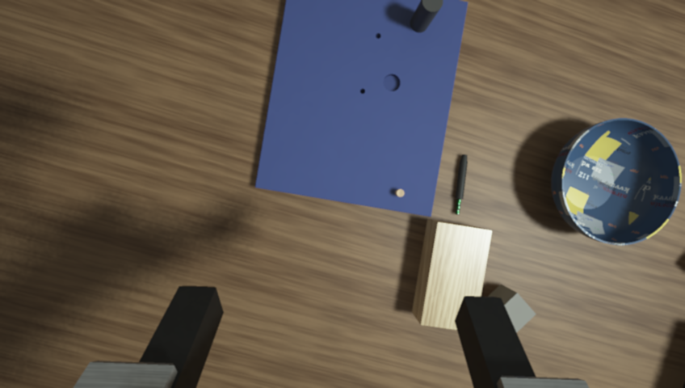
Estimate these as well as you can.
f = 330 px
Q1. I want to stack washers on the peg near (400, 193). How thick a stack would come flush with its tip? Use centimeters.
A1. 0.7

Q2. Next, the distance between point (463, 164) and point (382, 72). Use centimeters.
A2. 10.6

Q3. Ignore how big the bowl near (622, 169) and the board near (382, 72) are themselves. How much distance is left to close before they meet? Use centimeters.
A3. 9.3

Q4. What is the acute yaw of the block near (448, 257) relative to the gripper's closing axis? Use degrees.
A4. 83

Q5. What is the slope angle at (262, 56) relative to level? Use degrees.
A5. 0

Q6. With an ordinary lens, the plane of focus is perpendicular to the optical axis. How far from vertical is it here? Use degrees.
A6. 86

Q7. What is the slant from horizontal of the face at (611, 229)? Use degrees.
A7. 46

